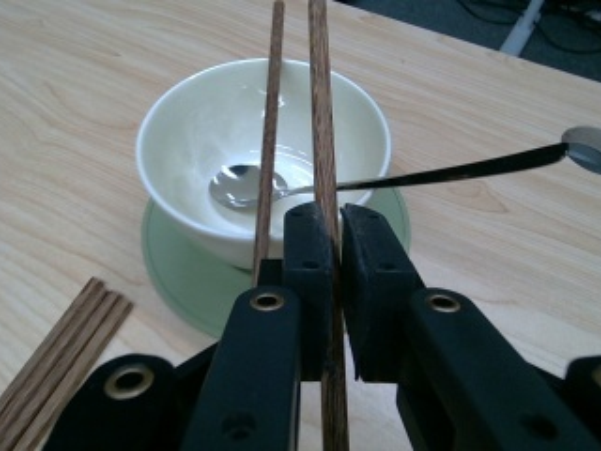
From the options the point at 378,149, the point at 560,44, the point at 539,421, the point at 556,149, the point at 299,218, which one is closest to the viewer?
the point at 539,421

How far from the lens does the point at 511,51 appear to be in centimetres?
138.6

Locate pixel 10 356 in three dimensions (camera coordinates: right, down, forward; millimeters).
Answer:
(-146, 66, 203)

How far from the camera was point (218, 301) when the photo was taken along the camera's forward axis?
217 mm

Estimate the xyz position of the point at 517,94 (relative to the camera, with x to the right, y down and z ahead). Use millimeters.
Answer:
(174, -105, 327)

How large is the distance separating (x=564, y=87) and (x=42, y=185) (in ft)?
1.320

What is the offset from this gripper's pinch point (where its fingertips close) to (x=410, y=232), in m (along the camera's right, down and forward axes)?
(0.058, -0.002, 0.134)

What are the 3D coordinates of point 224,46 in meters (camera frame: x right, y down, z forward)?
(-0.067, -0.158, 0.357)

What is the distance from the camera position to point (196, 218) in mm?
227

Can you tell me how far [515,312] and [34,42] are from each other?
430 mm

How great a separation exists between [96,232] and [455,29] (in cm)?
158.6

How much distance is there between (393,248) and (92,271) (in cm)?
20.1

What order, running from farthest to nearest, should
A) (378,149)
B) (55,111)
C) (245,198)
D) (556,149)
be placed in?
(55,111) → (245,198) → (378,149) → (556,149)

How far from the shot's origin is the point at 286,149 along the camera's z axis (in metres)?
0.261

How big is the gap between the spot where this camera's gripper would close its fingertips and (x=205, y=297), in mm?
126

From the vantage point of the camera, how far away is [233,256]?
0.605ft

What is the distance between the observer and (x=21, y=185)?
0.265m

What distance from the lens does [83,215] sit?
252 mm

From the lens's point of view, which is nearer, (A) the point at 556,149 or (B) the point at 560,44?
(A) the point at 556,149

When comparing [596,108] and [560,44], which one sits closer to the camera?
[596,108]

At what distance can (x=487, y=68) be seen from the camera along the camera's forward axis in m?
0.347

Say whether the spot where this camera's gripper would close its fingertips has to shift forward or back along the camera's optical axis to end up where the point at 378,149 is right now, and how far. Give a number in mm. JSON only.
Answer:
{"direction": "forward", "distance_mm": 89}

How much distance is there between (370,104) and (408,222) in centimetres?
7.8

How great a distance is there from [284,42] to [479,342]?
353 mm

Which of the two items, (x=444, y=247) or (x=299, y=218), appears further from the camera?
(x=444, y=247)

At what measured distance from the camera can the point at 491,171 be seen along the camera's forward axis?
137 mm

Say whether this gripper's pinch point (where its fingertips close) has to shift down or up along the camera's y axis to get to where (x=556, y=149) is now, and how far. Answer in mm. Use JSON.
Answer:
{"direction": "up", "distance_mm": 29}
